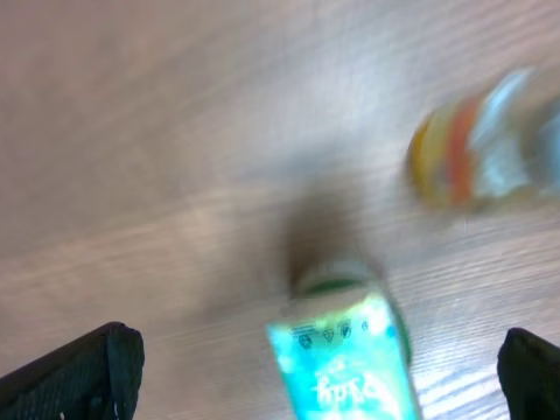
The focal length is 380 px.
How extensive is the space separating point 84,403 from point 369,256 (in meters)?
0.212

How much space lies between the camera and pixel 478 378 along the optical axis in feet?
0.852

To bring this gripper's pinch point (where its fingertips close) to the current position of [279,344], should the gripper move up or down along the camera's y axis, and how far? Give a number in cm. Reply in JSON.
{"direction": "down", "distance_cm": 2.7}

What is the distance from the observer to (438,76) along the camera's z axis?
9.96 inches

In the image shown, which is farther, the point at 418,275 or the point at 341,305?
the point at 418,275

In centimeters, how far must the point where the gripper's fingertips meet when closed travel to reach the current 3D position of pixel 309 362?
7.6

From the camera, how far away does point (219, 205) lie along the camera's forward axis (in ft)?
0.925

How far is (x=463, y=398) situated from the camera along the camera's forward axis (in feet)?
0.860

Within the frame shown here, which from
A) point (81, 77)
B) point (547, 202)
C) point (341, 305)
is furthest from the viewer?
point (81, 77)

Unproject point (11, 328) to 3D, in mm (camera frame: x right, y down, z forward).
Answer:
(-208, 92, 313)

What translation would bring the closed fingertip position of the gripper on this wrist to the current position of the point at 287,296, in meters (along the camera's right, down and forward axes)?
(-0.002, 0.029, 0.183)

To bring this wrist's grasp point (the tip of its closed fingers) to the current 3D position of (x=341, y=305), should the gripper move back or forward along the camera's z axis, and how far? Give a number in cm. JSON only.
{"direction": "forward", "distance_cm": 7.6}

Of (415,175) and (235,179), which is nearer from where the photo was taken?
(415,175)

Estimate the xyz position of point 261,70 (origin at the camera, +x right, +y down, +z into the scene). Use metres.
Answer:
(-0.012, -0.099, 0.272)

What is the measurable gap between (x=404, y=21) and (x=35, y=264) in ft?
1.070

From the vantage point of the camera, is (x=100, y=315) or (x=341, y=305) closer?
(x=341, y=305)

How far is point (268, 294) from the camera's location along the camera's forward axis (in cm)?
28.0

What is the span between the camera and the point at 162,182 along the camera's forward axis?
288 mm

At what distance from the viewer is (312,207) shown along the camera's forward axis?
27.2 centimetres

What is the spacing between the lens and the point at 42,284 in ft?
1.007

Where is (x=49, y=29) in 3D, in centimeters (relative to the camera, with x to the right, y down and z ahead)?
(-16.9, -13.3, 29.5)

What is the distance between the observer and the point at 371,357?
0.524 feet

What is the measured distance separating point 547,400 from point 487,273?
0.204m

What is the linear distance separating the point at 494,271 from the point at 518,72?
0.139 m

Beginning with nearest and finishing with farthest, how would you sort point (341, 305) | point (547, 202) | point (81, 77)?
point (341, 305) → point (547, 202) → point (81, 77)

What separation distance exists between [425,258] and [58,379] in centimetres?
23.7

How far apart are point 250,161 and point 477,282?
18.4cm
